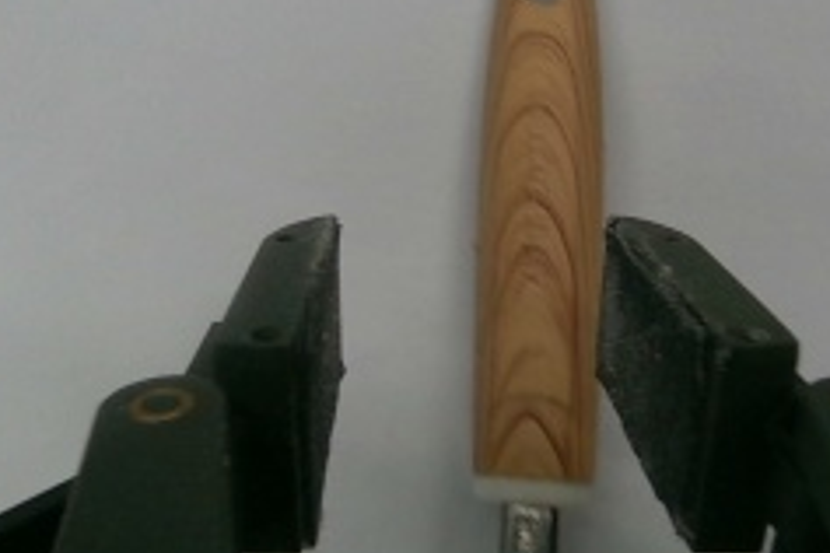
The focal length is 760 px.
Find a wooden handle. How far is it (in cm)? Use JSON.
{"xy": [544, 134], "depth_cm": 14.4}
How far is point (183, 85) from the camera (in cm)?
17.0
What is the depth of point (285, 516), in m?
0.077
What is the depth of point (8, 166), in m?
0.171
